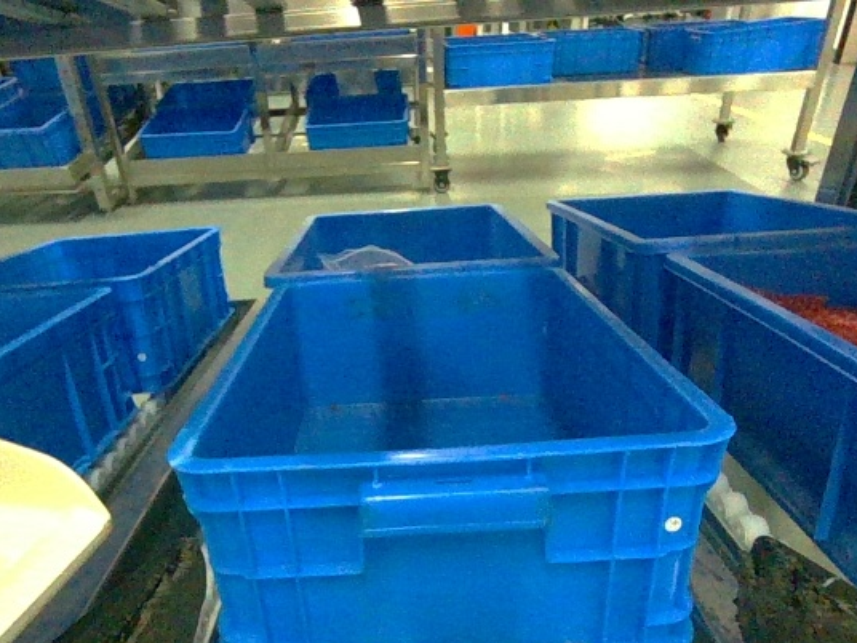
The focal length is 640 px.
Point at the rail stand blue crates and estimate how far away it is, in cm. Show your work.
Position in the image: (454, 463)
Edges: (182, 483), (723, 453)
Apparent span = sqrt((723 - 182)^2 + (483 - 453)^2) = 542 px
True span: about 29.7 cm
Depth = focal length * true span / apparent span = 640 * 29.7 / 542 = 35.1 cm
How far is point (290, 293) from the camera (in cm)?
73.6
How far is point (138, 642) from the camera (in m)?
0.078
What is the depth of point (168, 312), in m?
0.898
